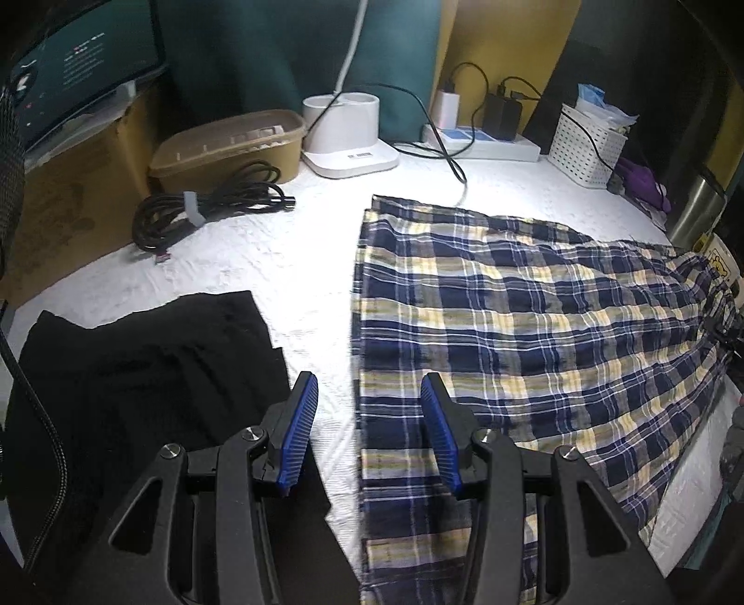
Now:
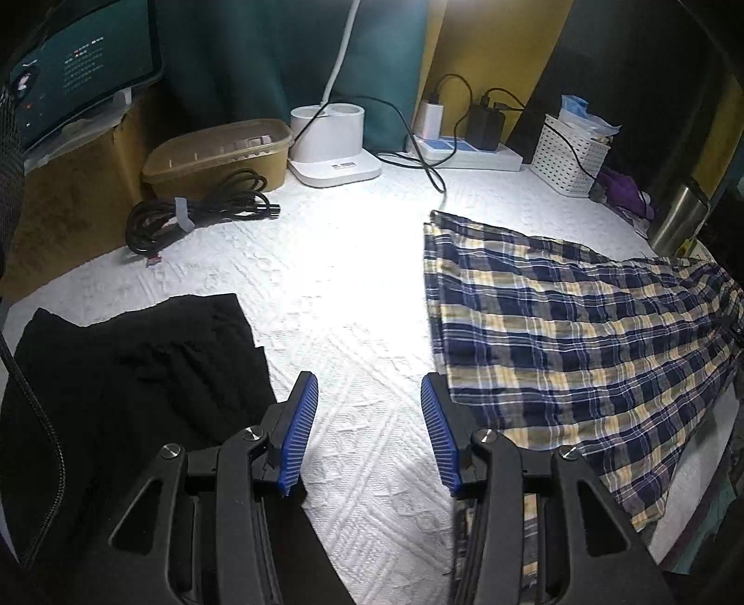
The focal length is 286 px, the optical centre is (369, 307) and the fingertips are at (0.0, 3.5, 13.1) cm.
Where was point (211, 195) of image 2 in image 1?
[221, 188]
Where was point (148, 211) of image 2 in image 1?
[156, 206]
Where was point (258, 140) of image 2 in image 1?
[270, 130]
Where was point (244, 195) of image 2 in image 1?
[257, 187]
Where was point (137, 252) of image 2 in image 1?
[145, 250]
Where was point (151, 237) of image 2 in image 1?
[159, 233]
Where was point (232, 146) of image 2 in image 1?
[243, 137]
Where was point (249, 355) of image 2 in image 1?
[264, 356]
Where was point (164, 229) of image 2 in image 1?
[173, 225]
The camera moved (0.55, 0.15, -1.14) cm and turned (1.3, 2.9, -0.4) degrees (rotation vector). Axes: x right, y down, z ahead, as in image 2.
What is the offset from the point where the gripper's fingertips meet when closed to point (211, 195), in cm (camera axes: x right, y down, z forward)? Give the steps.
Same point in image 1: (221, 188)
Lens distortion: too large to triangulate
Depth by eye ≈ 22.2 cm
Right of the camera ≈ -14.7 cm
Down from the camera ≈ -10.4 cm
From the fingertips = (right, down, depth) - fingertips = (-14.7, -10.4, 22.2) - (0.0, 3.5, 13.1) = (-14.7, -13.9, 9.1) cm
Is that point where the fingertips would close? no
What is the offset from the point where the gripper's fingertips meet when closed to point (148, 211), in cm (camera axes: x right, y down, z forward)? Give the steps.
Same point in image 1: (156, 206)
Lens distortion: too large to triangulate
Depth by eye ≈ 19.1 cm
Right of the camera ≈ -20.1 cm
Down from the camera ≈ -8.7 cm
From the fingertips = (right, down, depth) - fingertips = (-20.1, -8.7, 19.1) - (0.0, 3.5, 13.1) = (-20.1, -12.2, 6.0) cm
Is that point where the fingertips would close? no
